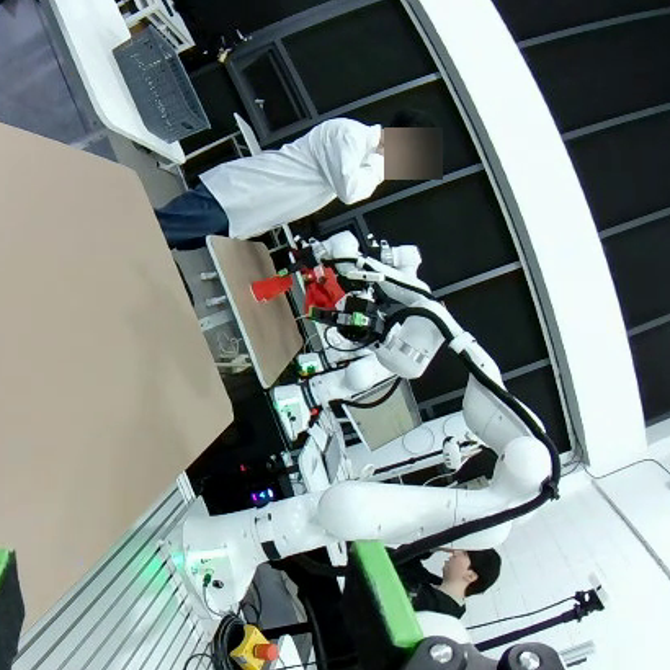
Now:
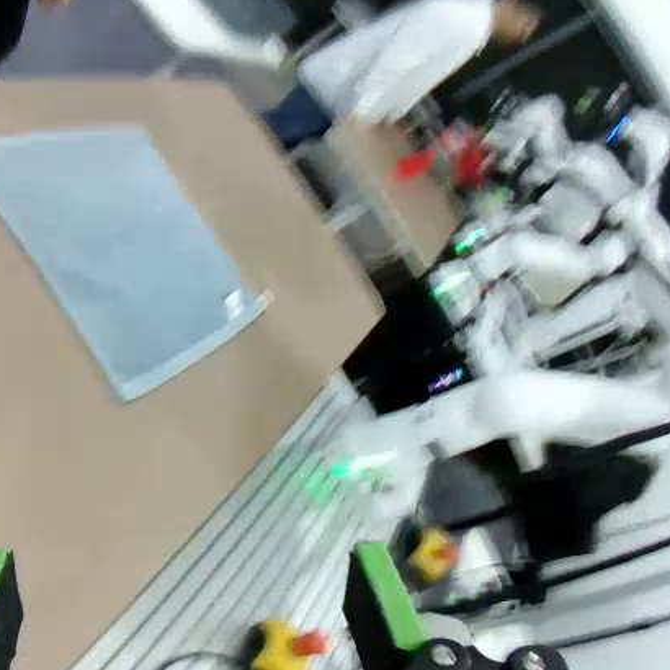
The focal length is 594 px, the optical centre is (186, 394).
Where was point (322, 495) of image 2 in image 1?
[159, 582]
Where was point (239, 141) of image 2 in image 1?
[138, 228]
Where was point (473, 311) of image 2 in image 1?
[305, 431]
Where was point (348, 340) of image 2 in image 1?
[205, 437]
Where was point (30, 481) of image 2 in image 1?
out of view
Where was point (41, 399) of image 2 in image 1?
out of view
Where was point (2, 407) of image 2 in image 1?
out of view
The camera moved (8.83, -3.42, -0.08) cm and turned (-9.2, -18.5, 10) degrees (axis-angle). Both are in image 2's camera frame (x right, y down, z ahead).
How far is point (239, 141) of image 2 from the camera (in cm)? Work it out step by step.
Same point in image 1: (138, 228)
Lens distortion: too large to triangulate
Estimated depth ≈ 105.1 cm
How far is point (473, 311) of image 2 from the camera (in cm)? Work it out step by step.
Same point in image 1: (305, 431)
Lens distortion: too large to triangulate
Estimated depth ≈ 220.4 cm
